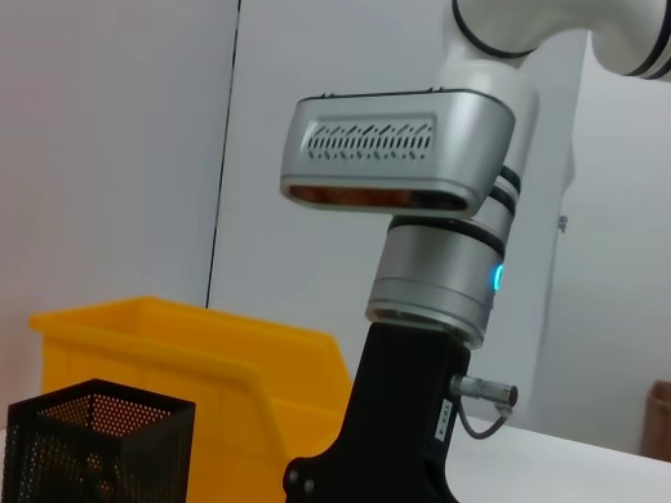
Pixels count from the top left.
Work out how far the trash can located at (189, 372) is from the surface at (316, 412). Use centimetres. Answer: 13.9 centimetres or so.
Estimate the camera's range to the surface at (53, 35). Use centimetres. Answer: About 64.0 centimetres from the camera.
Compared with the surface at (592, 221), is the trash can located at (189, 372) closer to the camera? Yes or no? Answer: Yes.
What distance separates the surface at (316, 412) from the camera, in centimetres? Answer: It's roughly 61.2 centimetres from the lens.
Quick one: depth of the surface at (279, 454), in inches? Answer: Roughly 19.3 inches from the viewpoint.
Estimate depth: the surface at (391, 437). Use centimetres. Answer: The surface at (391, 437) sits about 34.9 centimetres away.
